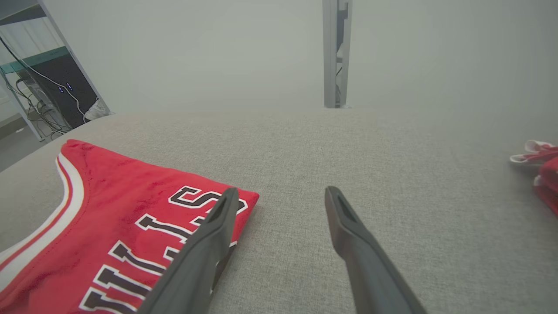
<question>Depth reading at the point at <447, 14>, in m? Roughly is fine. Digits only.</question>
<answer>0.47</answer>
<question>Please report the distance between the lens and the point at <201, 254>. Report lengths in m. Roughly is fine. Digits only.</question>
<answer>0.07</answer>
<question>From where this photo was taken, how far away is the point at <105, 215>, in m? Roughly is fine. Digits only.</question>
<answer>0.17</answer>
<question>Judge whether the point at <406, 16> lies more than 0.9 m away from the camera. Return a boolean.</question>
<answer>False</answer>
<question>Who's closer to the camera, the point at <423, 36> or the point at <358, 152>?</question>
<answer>point at <358, 152></answer>
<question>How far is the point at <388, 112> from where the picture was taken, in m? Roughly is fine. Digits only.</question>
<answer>0.34</answer>
